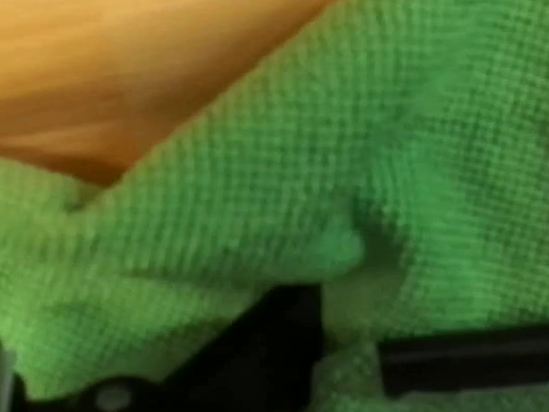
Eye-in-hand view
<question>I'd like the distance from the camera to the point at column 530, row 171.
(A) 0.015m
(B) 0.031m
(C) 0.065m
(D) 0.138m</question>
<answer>(D)</answer>
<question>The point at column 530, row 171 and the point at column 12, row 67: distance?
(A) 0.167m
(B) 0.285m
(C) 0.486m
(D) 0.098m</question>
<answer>(D)</answer>
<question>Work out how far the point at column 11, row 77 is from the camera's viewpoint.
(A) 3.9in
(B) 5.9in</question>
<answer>(B)</answer>
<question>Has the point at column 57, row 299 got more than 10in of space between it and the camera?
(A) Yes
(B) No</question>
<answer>(B)</answer>
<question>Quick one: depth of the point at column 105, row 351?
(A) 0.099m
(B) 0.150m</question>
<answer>(B)</answer>
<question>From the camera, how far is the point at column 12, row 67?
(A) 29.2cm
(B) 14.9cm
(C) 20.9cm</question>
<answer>(B)</answer>
